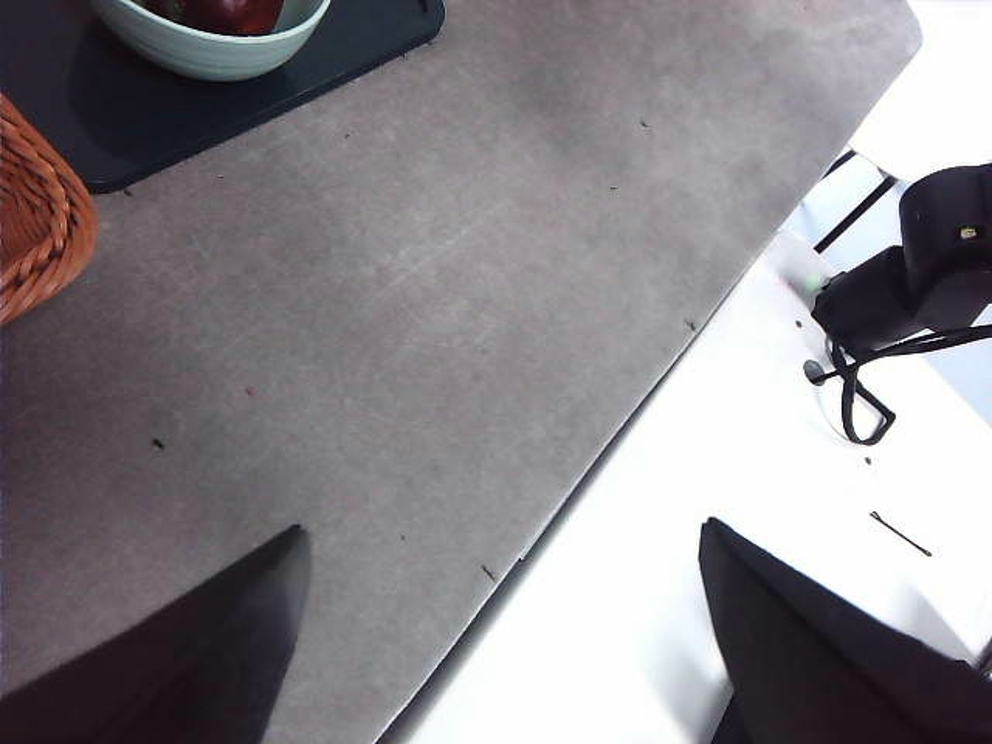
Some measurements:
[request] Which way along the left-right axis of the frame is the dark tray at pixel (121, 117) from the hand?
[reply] Left.
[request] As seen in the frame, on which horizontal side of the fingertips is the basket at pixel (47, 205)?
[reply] Left.
